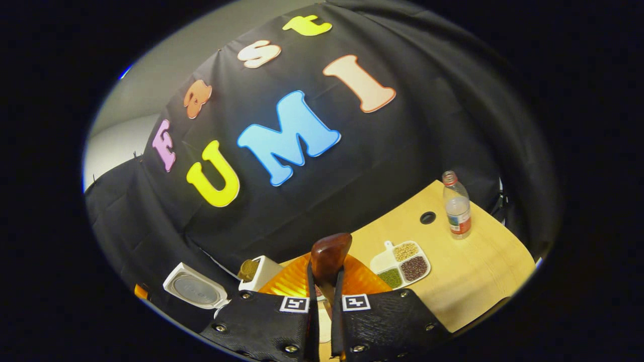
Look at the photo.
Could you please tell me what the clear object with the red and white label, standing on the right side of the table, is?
It is a clear bottle.
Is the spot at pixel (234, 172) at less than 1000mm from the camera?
Yep
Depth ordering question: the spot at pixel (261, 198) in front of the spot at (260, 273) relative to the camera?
Nope
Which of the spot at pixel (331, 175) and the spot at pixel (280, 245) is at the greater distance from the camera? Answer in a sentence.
That's the spot at pixel (280, 245).
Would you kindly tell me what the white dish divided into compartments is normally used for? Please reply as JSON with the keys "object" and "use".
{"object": "white divided dish", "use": "holding different foods or small items separately"}
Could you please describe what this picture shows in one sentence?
A fisheye view shows a gripper holding a brown object over a light wooden table with a bottle and a divided dish, in front of a black cloth decorated with colourful letters.
